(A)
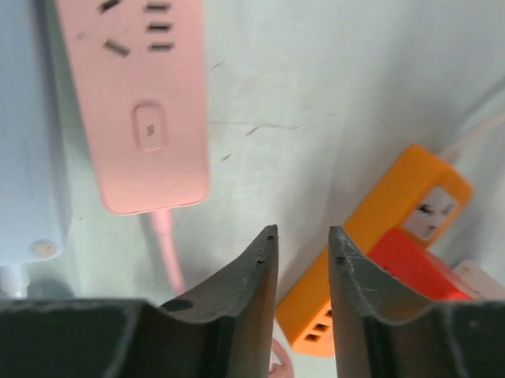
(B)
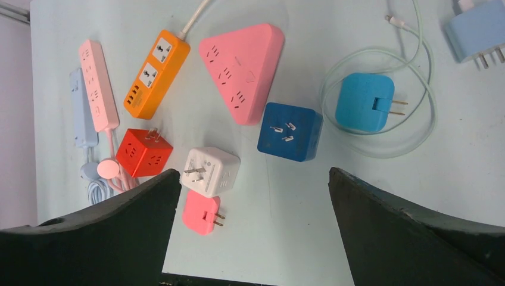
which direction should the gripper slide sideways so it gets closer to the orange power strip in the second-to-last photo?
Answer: right
